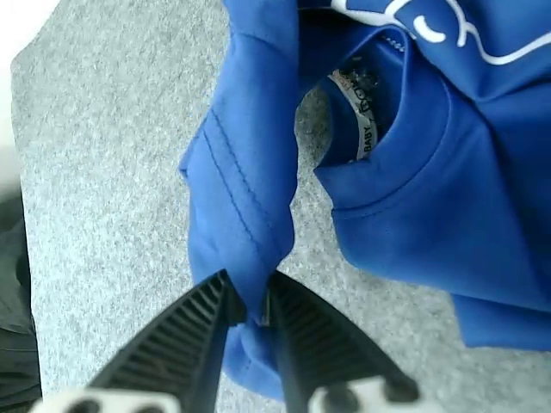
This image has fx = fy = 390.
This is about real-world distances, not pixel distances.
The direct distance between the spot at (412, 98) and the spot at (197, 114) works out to 171 millimeters.
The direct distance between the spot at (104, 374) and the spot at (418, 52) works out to 137 millimeters.
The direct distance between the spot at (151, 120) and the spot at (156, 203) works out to 66 millimeters.
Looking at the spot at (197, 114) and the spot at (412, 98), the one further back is the spot at (197, 114).
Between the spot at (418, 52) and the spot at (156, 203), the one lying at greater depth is the spot at (156, 203).
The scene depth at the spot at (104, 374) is 82 millimeters.
